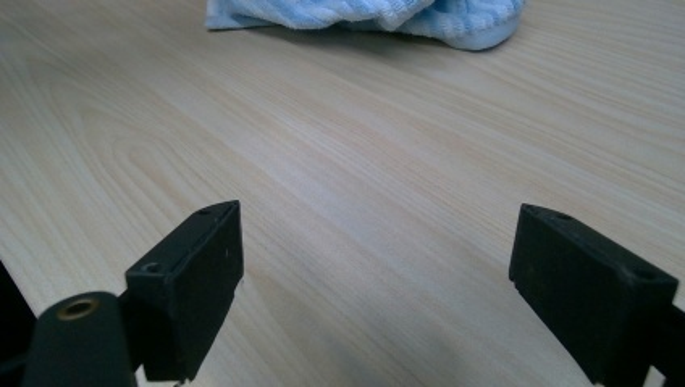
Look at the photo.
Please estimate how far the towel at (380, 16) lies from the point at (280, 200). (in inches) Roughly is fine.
5 inches
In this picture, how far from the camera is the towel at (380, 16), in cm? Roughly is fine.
21 centimeters
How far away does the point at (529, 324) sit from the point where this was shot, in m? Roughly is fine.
0.13 meters
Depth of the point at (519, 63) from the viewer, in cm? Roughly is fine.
22 centimeters
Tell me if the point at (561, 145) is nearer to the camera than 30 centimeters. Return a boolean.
True
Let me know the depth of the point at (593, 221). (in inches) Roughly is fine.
6 inches
